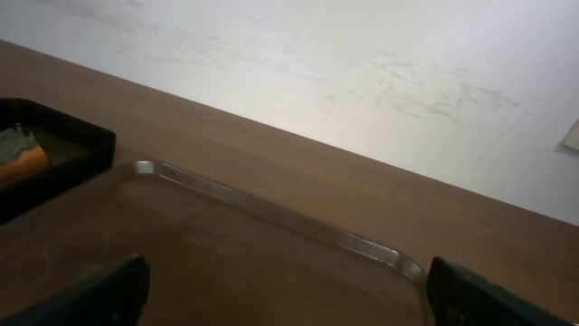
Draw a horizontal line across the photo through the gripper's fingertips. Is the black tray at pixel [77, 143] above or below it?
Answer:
above
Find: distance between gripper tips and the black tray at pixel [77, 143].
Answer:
17.5 inches
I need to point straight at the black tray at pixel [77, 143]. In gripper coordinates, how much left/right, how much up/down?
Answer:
11.9 inches to the left, 3.1 inches down
